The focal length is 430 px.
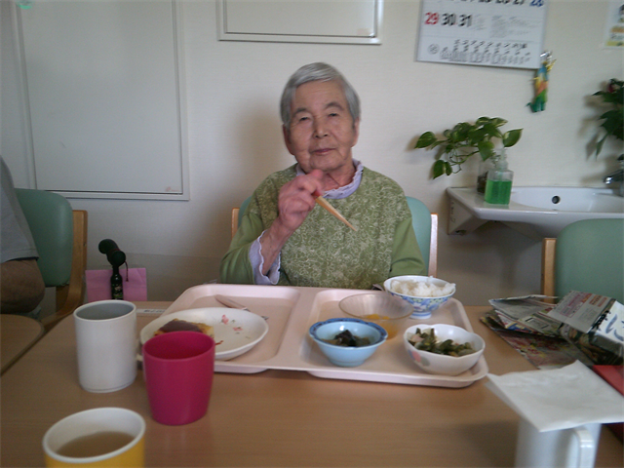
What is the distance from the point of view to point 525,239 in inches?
89.2

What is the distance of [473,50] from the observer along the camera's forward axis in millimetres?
2037

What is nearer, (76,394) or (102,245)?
(76,394)

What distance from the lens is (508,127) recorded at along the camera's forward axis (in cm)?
212

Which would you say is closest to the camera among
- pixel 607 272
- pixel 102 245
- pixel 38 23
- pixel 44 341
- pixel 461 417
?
pixel 461 417

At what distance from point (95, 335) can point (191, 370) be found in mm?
186

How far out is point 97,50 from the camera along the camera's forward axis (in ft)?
6.81

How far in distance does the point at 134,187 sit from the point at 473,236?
176 centimetres

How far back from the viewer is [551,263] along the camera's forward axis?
1257 mm

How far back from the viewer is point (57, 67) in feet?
6.87

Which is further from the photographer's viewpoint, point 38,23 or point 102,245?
point 38,23

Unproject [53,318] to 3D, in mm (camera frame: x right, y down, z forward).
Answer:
(-814, 265, 1368)

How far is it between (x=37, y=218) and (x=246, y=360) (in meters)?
1.20

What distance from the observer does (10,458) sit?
0.54 m

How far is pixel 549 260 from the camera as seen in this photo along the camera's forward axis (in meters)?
1.26

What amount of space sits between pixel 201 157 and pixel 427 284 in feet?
4.94

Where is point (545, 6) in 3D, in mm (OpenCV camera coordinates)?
(1081, -1054, 2014)

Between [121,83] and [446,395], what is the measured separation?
2060 millimetres

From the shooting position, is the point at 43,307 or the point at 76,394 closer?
the point at 76,394

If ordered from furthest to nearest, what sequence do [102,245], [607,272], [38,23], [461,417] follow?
[38,23] → [102,245] → [607,272] → [461,417]

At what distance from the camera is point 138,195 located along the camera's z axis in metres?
2.21

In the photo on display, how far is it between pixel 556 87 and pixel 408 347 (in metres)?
1.92

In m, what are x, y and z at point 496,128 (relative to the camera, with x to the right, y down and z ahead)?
(0.83, -0.48, 1.96)
